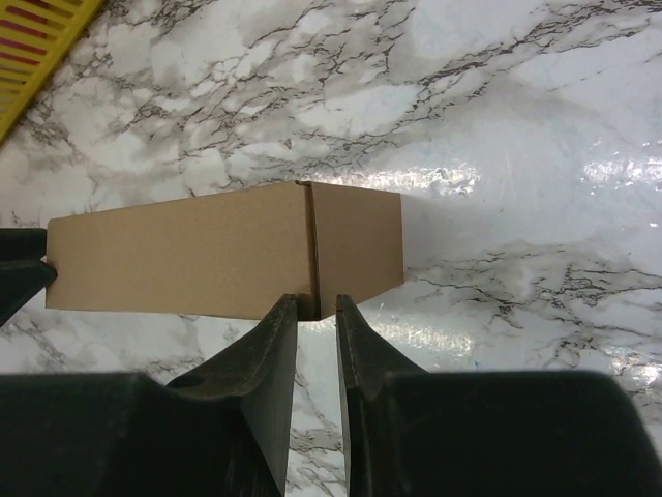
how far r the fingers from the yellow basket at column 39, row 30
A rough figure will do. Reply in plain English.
Measured from the fingertips, the yellow basket is 34 centimetres away.
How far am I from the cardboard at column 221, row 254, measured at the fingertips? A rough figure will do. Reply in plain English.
The separation between the fingertips and the cardboard measures 5 centimetres.
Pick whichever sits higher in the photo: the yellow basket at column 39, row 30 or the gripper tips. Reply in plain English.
In the photo, the yellow basket at column 39, row 30 appears higher than the gripper tips.
